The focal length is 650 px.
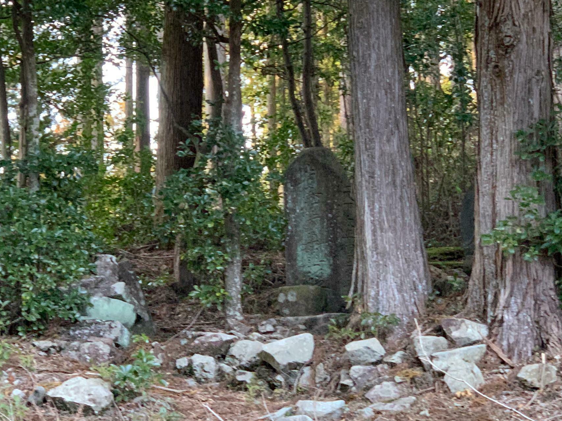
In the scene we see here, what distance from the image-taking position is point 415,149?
10.2 meters

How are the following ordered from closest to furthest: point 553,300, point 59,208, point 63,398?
point 63,398, point 553,300, point 59,208

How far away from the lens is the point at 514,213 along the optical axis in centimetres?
560

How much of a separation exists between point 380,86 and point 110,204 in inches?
223

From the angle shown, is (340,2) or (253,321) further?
(340,2)

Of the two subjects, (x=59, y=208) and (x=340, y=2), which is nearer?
(x=59, y=208)

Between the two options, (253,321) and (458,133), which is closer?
(253,321)

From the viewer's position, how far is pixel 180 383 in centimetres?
563

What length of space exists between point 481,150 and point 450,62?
3833mm

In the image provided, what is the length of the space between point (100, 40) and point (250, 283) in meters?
3.93

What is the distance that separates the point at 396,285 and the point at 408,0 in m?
4.68

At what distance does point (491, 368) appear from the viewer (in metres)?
5.33

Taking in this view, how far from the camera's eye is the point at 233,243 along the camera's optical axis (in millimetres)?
7094

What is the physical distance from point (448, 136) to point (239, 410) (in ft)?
21.0

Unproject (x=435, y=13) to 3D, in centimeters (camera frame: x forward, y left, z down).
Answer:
(866, -205, -261)

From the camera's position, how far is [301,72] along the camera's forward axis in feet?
34.5

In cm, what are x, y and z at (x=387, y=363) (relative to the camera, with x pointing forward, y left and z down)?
(560, -92, 132)

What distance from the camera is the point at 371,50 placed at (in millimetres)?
6489

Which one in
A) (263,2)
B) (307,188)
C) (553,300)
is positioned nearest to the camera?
(553,300)

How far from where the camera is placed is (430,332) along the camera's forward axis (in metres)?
5.83

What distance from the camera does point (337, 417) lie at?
4.82 meters

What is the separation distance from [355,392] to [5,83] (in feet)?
25.7

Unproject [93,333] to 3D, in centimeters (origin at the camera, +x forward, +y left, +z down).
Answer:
(632, 182, 120)
